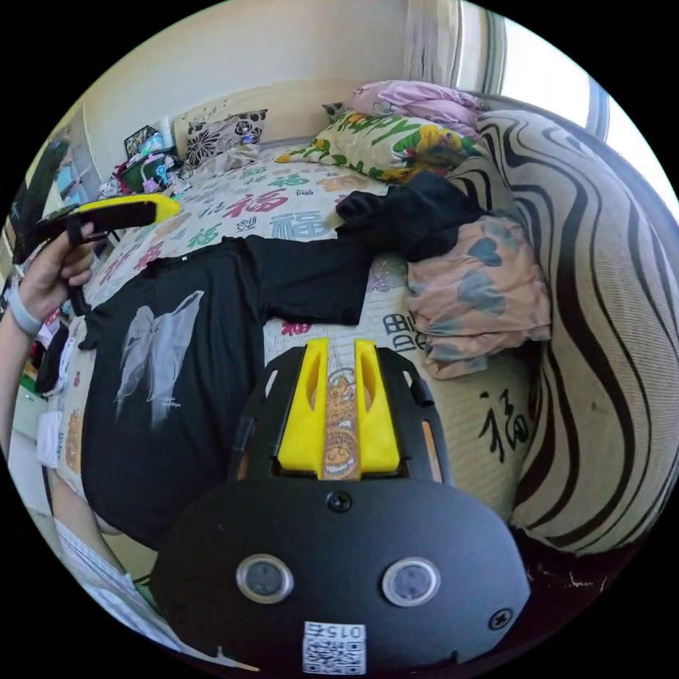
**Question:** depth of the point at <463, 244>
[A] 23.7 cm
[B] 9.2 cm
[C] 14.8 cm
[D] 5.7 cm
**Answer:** A

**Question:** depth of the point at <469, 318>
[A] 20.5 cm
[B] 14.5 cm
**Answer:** A

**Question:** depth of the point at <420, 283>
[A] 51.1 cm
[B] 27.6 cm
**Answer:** B

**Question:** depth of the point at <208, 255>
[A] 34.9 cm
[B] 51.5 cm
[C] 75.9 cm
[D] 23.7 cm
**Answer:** A

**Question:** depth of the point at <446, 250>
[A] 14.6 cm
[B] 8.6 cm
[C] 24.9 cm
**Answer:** C

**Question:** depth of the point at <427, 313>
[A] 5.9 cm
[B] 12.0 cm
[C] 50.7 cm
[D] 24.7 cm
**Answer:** D

